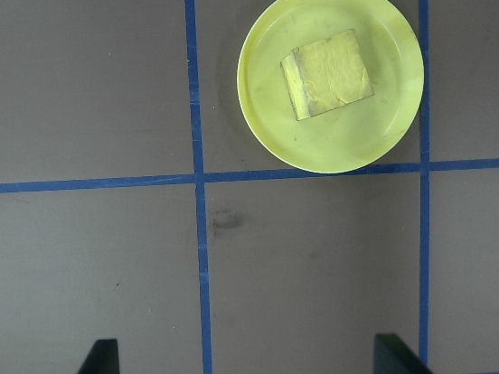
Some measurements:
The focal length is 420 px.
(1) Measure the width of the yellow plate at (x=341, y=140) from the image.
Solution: 7.3 inches
